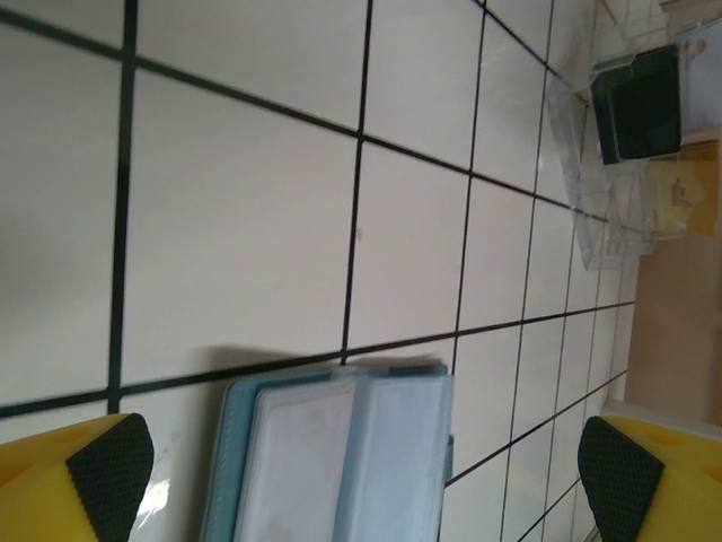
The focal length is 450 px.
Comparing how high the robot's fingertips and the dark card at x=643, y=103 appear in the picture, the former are lower.
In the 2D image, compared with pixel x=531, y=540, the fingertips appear higher.
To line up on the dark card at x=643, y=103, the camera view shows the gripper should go up.
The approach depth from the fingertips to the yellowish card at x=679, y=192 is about 13 in.
